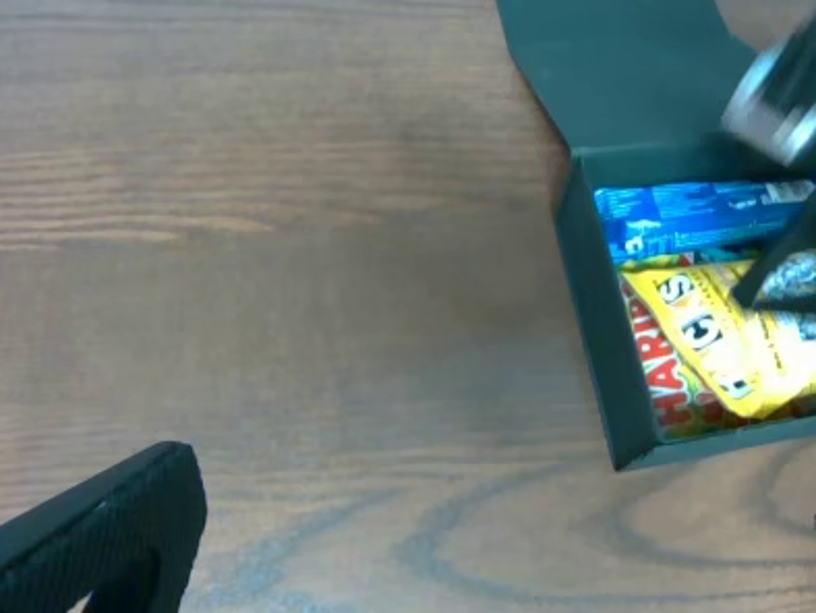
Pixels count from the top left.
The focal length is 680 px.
the blue packet at <674, 218> lateral side: right
depth to the blue packet at <674, 218>: 445 millimeters
